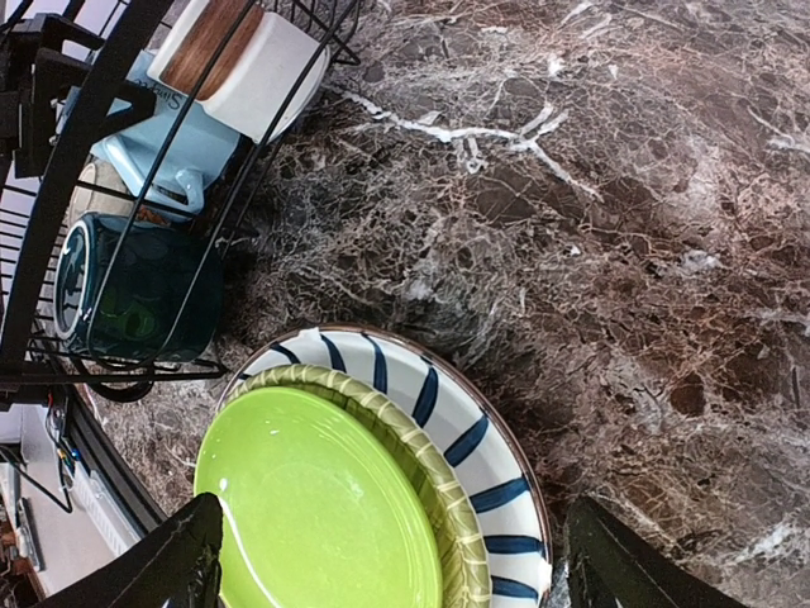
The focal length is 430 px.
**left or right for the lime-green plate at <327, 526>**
Left.

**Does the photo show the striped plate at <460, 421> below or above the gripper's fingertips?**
Above.

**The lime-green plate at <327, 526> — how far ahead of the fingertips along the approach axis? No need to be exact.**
5 centimetres.

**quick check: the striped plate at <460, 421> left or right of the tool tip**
Right.

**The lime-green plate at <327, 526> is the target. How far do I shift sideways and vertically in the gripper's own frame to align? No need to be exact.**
Left 3 centimetres and down 8 centimetres.

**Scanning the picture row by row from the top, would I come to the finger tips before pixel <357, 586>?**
Yes.

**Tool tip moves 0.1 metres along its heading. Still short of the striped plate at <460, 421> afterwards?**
No.

